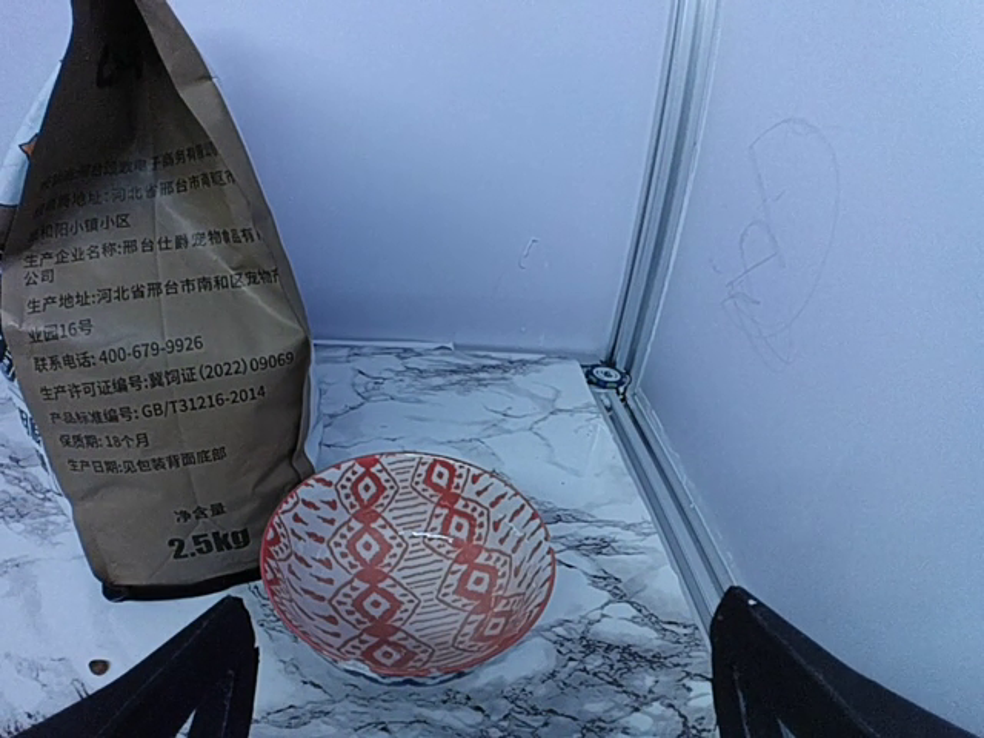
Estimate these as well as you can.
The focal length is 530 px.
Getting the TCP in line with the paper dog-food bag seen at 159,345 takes 117 millimetres to the left and 20 millimetres up.
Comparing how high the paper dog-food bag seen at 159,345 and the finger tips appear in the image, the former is higher.
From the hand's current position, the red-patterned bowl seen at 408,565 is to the left.
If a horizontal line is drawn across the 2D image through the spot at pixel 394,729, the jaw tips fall above it.
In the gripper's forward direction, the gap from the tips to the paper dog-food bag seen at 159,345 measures 94 millimetres.
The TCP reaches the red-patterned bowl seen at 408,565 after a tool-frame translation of 36 millimetres to the left, 109 millimetres down and 118 millimetres forward.
